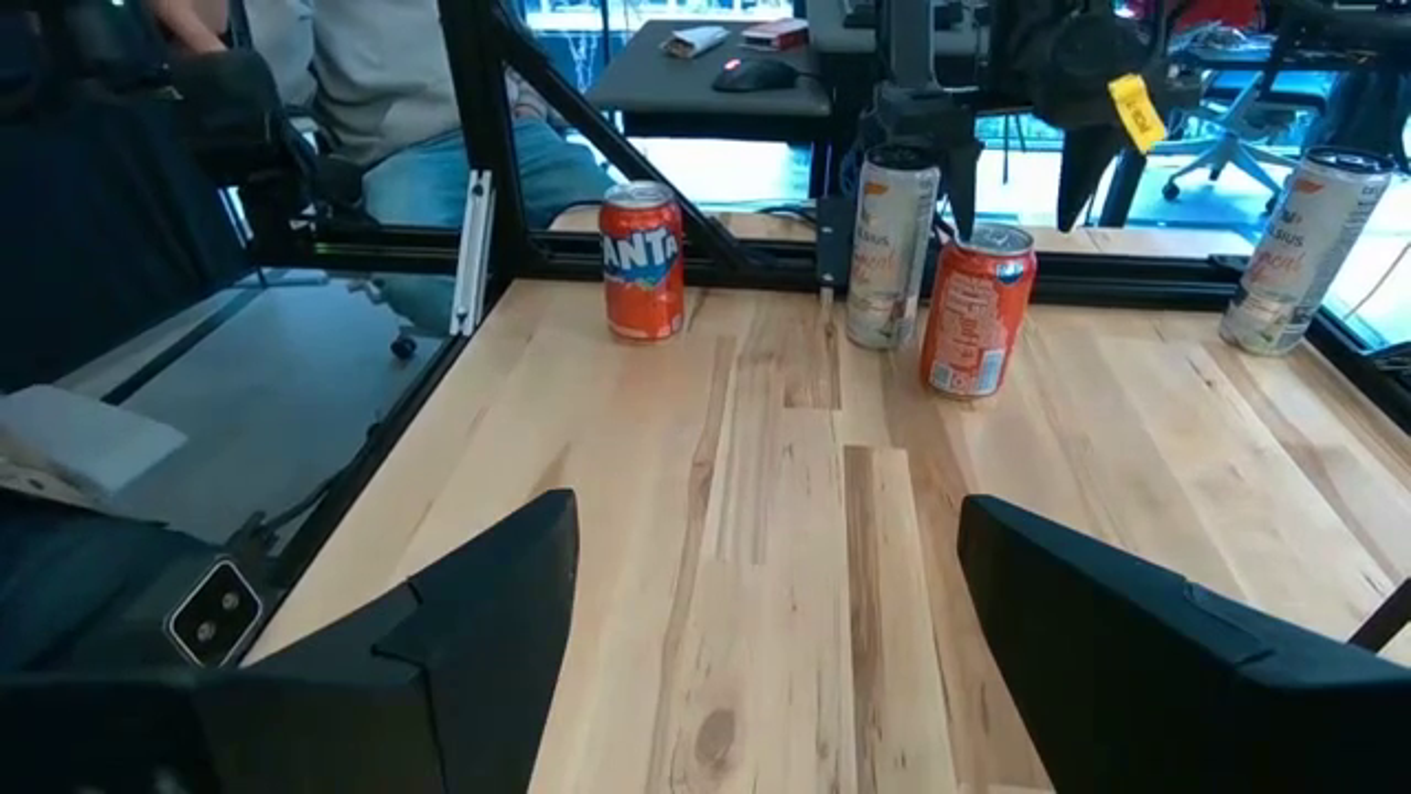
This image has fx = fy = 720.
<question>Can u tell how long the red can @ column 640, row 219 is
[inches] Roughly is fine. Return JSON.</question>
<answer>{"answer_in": 5}</answer>
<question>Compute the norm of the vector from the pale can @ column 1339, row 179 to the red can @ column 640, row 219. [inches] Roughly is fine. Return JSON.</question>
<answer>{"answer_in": 20}</answer>
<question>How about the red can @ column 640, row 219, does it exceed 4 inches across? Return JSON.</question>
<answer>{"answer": false}</answer>
